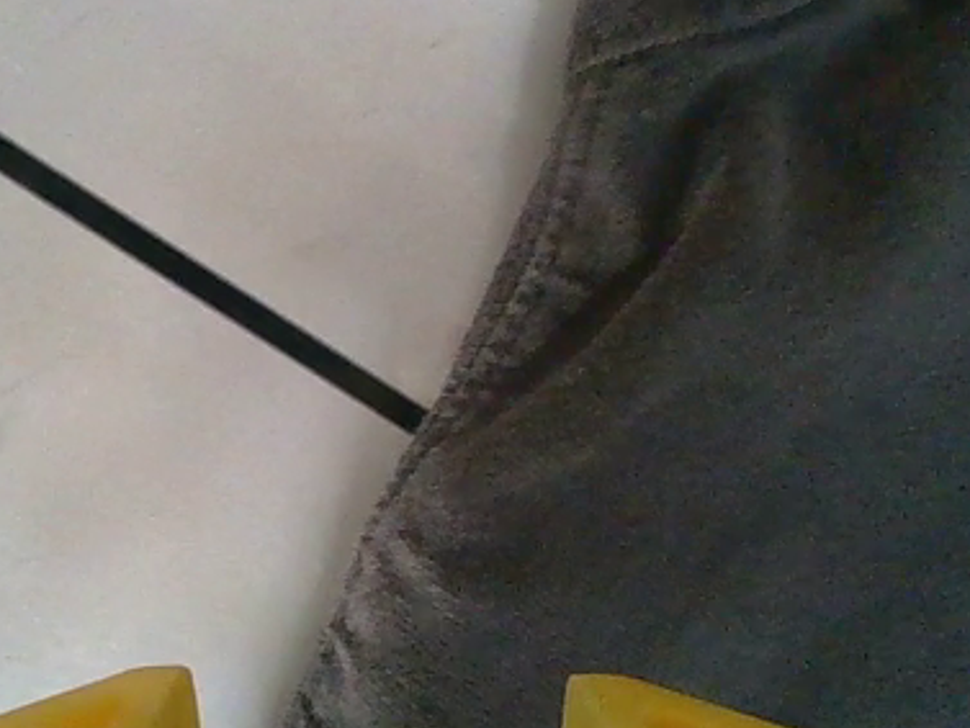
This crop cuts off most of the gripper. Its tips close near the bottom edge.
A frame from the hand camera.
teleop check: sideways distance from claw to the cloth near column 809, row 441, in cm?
right 6.0 centimetres

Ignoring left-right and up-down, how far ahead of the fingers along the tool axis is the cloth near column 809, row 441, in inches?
approximately 2.1 inches

